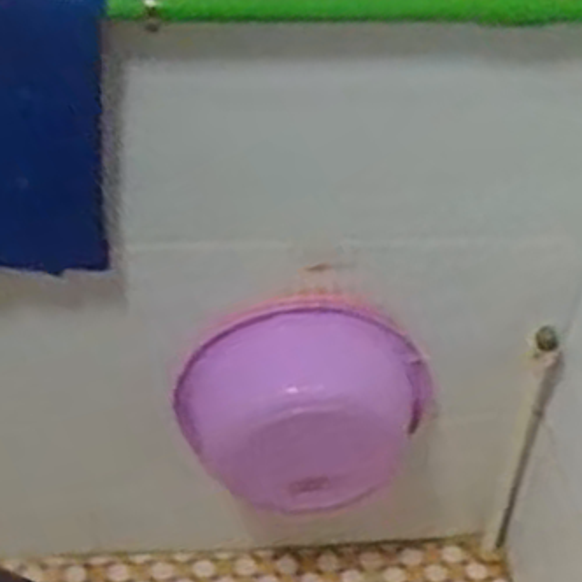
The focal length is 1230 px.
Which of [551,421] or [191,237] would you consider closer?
[191,237]

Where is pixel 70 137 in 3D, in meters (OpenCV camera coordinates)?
(-0.224, -0.155, 1.262)

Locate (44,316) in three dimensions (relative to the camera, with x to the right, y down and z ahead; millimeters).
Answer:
(-274, 28, 1364)

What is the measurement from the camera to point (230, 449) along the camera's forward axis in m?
1.425

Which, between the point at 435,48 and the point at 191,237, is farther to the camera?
the point at 191,237

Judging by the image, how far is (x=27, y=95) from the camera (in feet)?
4.000

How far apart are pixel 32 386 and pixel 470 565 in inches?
27.44

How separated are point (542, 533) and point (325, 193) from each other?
2.092ft

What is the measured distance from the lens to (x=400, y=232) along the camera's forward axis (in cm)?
137.3

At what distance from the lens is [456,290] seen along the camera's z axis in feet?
4.606

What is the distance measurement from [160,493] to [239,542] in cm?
23.0

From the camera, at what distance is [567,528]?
65.67 inches

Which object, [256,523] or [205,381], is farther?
[256,523]

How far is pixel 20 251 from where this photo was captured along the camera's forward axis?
1333mm

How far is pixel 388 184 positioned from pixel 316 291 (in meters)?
0.153

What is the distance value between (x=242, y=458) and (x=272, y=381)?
0.318ft

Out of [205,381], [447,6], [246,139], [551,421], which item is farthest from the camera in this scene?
[551,421]

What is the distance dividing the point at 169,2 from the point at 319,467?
570mm

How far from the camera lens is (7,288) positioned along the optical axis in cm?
134.7

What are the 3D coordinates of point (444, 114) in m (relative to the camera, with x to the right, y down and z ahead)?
(0.158, -0.180, 1.291)

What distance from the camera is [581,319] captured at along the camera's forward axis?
1536mm

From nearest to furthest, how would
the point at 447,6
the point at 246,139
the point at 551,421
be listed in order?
the point at 447,6 < the point at 246,139 < the point at 551,421

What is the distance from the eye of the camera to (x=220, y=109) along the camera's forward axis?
1255 millimetres
